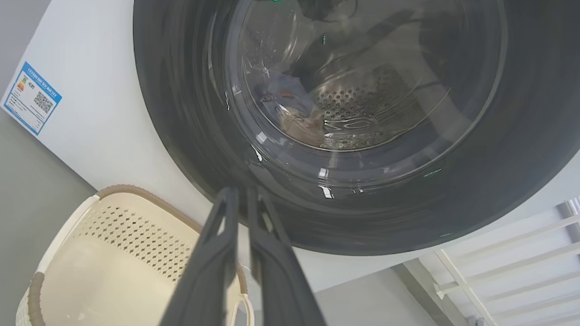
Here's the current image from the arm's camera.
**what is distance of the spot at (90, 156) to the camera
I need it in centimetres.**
43.3 cm

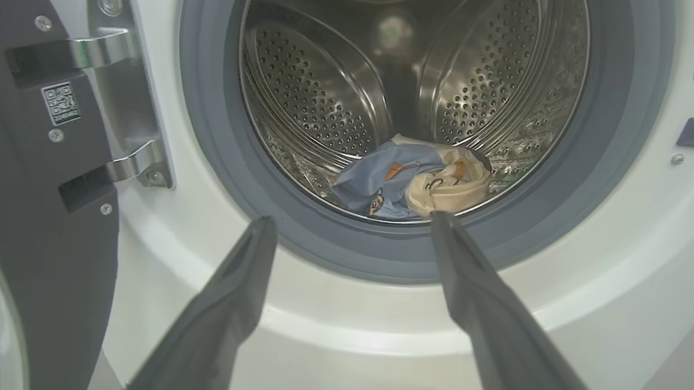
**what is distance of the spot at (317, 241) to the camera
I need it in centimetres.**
30.3 cm

